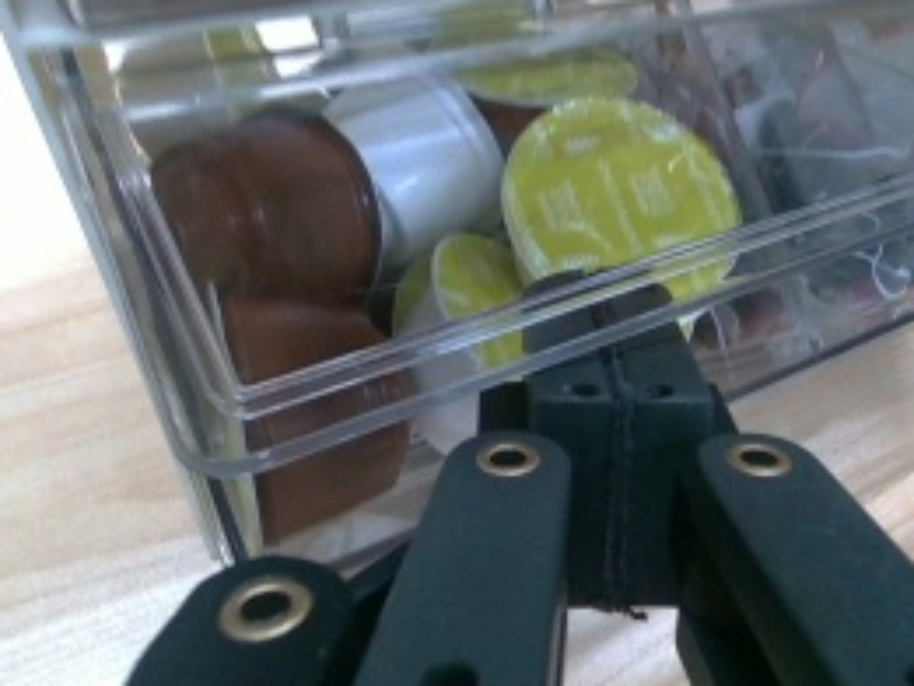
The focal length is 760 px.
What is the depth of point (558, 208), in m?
0.157
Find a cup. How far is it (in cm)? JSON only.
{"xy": [411, 124], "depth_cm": 16.8}
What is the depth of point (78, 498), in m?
0.198
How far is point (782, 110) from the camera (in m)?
0.217
